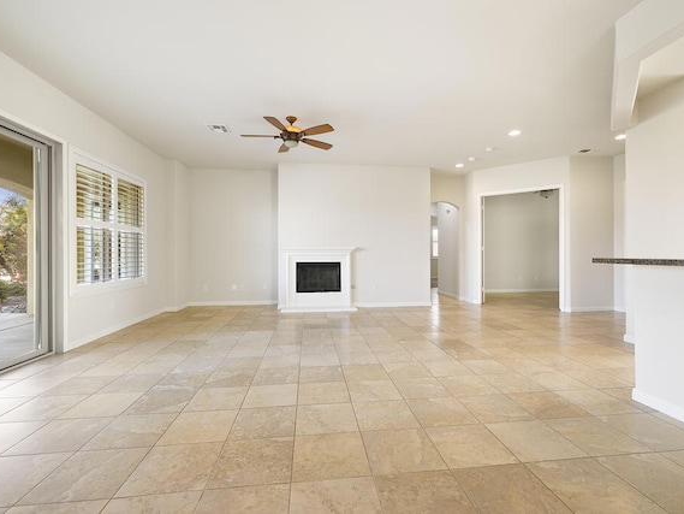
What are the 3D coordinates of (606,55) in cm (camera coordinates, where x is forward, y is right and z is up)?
(314, 251, 191)

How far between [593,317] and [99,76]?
8.18 metres

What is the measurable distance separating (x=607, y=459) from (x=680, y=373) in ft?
3.43

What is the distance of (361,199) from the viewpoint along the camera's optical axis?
737 cm

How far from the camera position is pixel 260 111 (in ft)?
14.7

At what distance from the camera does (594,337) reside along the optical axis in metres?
4.64

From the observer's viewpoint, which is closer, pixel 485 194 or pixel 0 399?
pixel 0 399

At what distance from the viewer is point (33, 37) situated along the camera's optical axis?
3032mm

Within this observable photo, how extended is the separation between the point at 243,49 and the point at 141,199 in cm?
408

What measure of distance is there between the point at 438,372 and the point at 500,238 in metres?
7.90

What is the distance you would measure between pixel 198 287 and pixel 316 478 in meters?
6.67

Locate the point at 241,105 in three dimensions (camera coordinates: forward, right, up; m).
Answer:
(4.30, -1.27, 1.92)

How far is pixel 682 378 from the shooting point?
2.33 metres

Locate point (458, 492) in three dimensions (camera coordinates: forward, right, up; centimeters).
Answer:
(164, 57, -116)

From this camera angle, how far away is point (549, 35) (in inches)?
113

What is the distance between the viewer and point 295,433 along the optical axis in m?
2.22

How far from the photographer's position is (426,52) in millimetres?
3130

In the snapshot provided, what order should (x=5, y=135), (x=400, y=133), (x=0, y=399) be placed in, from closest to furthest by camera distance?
(x=0, y=399)
(x=5, y=135)
(x=400, y=133)

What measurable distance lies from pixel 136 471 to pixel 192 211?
6.60 metres

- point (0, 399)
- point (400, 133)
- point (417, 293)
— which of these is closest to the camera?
point (0, 399)

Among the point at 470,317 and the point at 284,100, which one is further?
the point at 470,317

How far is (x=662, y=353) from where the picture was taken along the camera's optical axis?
2466 millimetres
